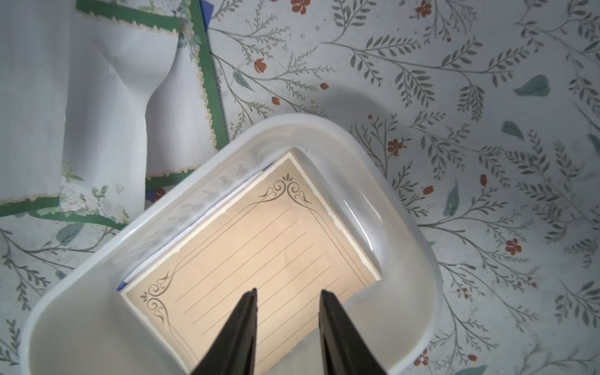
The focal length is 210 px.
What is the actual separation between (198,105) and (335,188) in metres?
0.136

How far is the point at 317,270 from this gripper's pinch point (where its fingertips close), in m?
0.093

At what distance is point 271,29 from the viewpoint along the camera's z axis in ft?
0.600

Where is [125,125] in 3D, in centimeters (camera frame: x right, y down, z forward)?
(-14.1, -4.6, 17.9)

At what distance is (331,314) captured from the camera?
81 mm

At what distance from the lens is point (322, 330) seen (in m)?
0.086

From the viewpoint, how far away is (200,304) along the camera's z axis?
180mm

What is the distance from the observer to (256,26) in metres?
0.183

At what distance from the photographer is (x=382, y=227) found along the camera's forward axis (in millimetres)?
184

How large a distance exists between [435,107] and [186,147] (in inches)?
8.78

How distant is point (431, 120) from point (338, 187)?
10.1cm

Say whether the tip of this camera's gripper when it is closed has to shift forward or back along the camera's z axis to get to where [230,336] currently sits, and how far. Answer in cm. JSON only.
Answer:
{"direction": "back", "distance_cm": 3.2}

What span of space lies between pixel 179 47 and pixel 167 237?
0.151 m

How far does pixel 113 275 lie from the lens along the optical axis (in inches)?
6.71

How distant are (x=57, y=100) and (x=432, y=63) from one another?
325 millimetres

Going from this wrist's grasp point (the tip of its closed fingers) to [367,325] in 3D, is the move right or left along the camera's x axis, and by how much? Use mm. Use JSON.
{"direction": "right", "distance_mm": 59}

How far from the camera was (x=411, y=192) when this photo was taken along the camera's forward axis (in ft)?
0.625

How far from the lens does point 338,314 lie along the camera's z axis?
0.080m

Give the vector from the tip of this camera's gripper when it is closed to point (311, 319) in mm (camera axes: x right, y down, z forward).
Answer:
(17, 60, 89)

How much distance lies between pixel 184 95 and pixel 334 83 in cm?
13.1

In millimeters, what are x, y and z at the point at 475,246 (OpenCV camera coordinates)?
(171, 53, 194)

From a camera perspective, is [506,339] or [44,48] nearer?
[44,48]

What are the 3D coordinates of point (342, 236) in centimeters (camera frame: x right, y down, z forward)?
(4.5, 4.3, 18.4)
